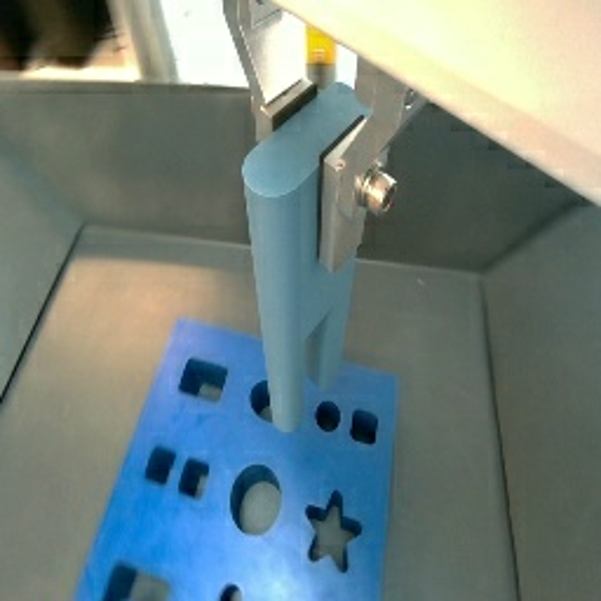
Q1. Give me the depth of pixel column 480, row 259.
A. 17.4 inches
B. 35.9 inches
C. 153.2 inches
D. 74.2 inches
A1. A.

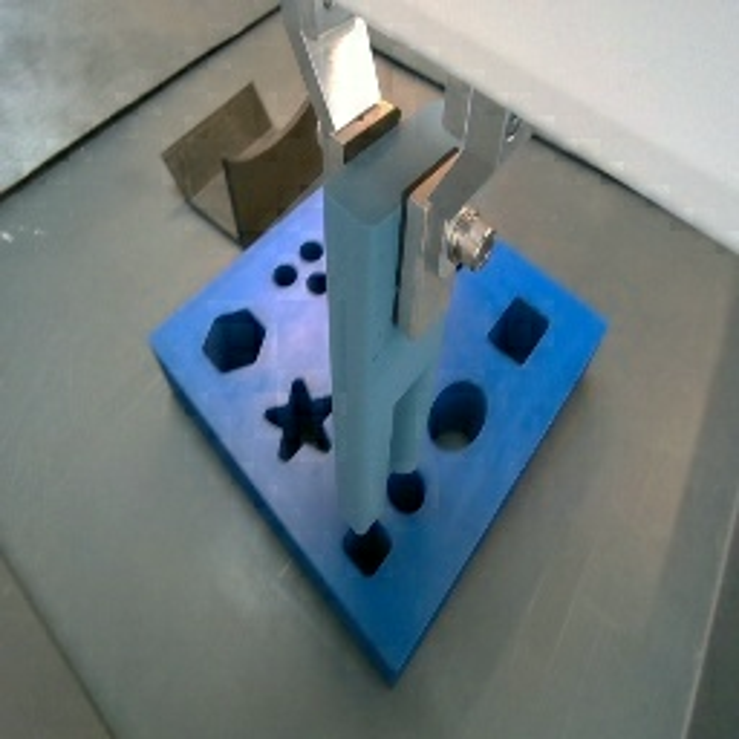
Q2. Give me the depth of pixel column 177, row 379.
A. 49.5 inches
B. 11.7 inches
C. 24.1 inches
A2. B.

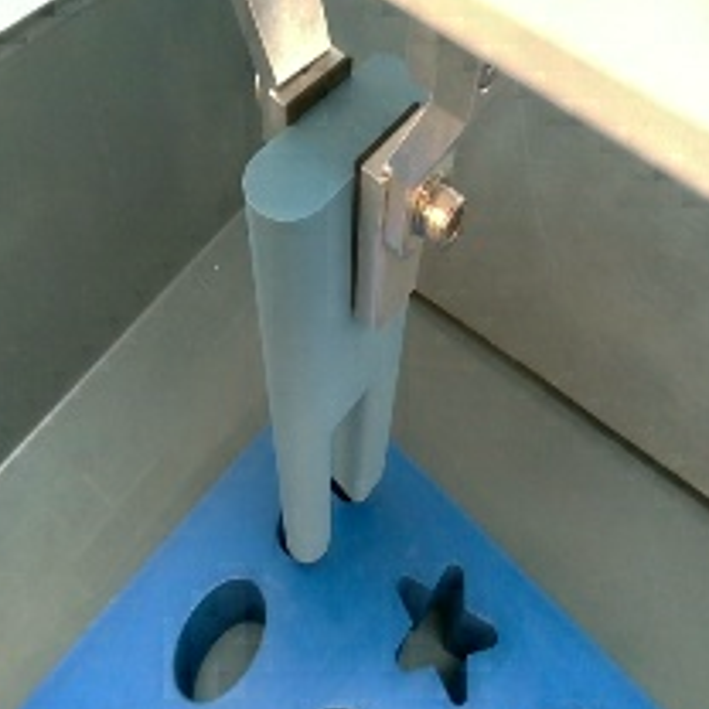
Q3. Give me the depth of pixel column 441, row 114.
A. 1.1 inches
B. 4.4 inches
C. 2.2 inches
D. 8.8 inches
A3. B.

